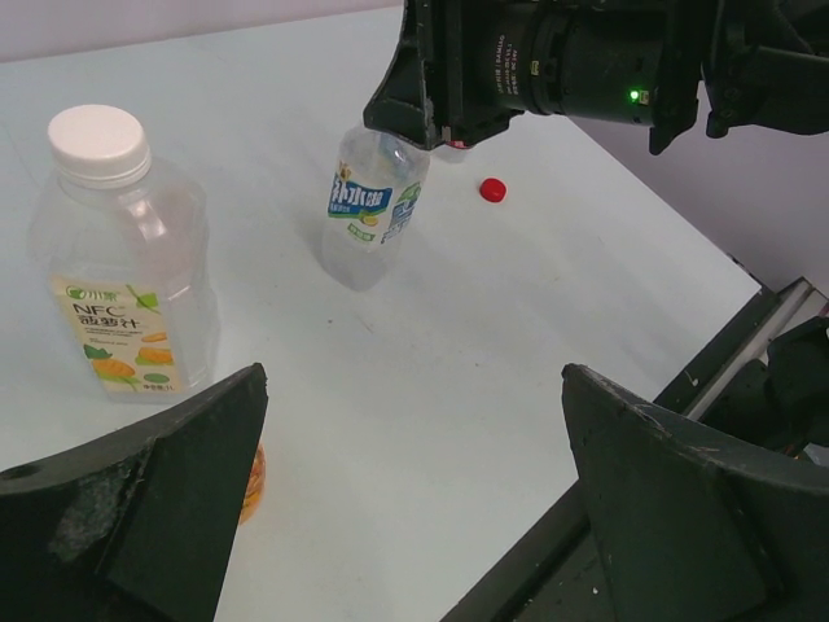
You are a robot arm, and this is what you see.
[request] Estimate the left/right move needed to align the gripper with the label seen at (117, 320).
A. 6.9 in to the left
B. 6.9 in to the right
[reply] A
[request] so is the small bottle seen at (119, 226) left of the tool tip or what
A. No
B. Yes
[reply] B
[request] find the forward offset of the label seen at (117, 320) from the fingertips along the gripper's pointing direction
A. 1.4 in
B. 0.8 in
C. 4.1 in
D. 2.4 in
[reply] C
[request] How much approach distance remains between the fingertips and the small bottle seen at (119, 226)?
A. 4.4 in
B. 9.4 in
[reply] A
